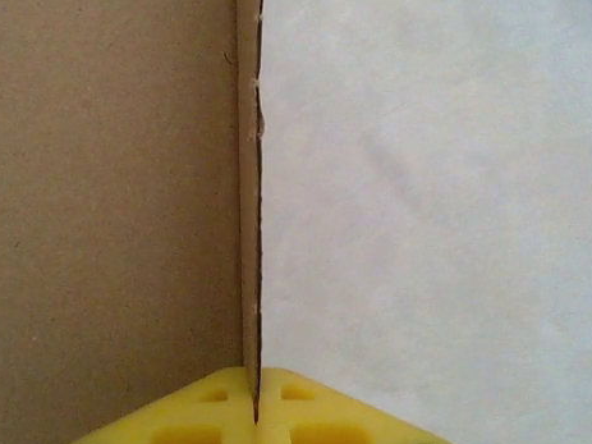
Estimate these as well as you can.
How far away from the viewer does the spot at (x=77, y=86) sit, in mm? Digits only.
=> 115
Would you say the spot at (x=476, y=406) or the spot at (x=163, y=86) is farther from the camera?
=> spot at (x=476, y=406)
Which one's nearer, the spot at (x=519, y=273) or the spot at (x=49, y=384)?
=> spot at (x=49, y=384)
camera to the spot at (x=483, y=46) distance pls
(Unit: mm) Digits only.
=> 229
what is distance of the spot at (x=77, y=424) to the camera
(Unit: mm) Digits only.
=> 110
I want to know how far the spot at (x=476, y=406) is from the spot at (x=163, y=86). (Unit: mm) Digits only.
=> 172
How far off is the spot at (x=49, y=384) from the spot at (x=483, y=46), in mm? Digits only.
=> 216
